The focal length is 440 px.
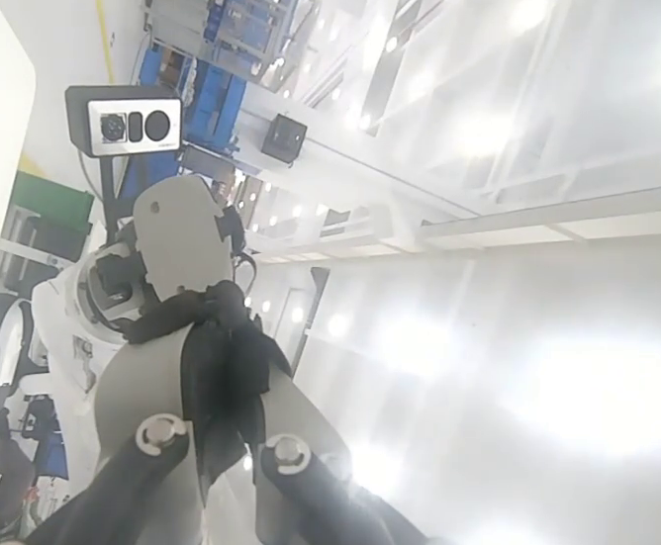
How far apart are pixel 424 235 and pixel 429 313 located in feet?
2.618

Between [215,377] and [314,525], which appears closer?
[314,525]

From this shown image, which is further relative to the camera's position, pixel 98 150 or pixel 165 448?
pixel 98 150

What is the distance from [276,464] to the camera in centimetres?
8.9

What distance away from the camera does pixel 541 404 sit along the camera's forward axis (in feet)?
9.891

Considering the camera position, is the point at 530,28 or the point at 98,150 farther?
the point at 530,28

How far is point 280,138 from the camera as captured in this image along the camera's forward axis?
5.006 meters

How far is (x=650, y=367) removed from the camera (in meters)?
2.554

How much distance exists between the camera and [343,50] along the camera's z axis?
686.1 cm

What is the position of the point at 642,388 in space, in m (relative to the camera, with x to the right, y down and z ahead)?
(1.477, 0.615, 2.505)

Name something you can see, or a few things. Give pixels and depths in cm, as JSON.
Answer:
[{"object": "dark strap", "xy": [227, 374], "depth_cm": 13.1}]

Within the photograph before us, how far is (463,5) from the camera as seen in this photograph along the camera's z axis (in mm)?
5901

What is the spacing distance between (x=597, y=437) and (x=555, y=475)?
0.387 m

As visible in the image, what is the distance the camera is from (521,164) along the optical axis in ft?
14.256

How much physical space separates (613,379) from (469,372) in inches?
49.72

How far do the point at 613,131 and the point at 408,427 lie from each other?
2705 mm

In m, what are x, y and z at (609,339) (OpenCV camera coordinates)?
(1.544, 0.443, 2.949)

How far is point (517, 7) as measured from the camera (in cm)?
517.9
